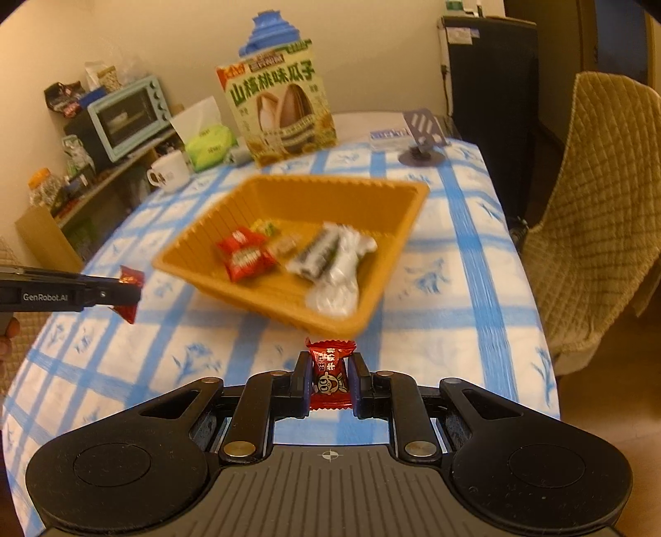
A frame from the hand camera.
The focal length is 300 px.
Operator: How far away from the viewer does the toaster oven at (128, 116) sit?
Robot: Its depth is about 104.1 centimetres.
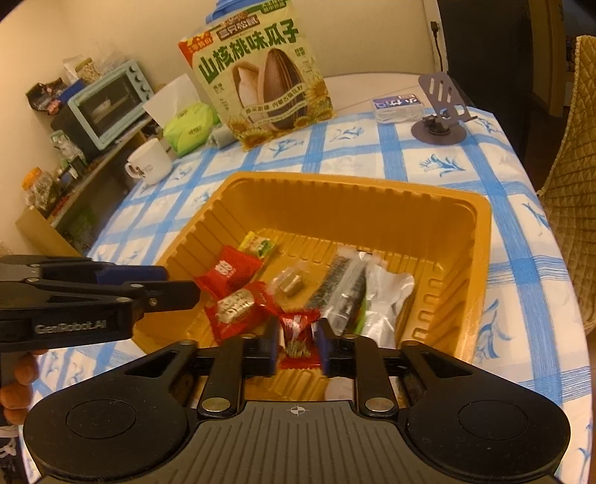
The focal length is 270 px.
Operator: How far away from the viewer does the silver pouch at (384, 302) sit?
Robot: Its depth is about 20.0 centimetres.
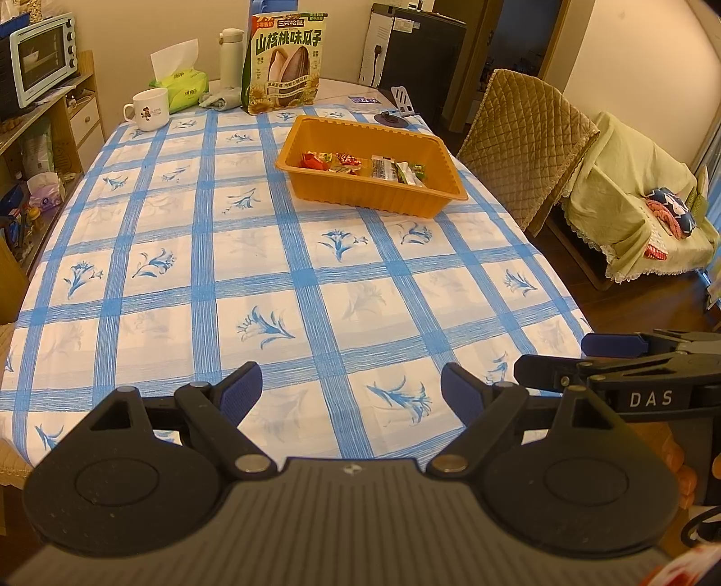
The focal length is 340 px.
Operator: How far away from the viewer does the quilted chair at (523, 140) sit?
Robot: Its depth is about 89.7 centimetres.
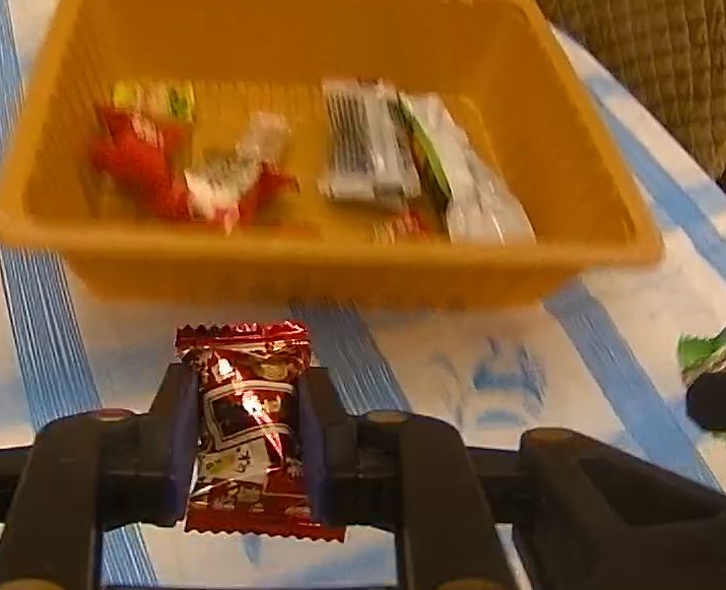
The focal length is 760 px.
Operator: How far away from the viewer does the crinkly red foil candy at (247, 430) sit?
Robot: Its depth is about 14.6 centimetres.
